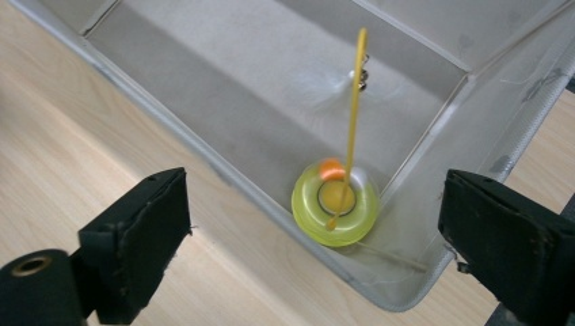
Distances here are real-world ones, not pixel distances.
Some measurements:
### How far is point (551, 162) away from point (346, 245)?
25.5 cm

### Distance of point (346, 245) from the lens?
28.8 cm

### What's the camera's distance to point (365, 112)?
35.5 cm

### depth of point (440, 103)
34.8 cm

### Is point (526, 99) more in the foreground than point (551, 162)? (yes/no)
Yes

### Does point (209, 132) lie beyond 20 cm of the camera? (yes/no)
Yes

### How far off is point (71, 181) from whoever took this picture?
37.7 cm

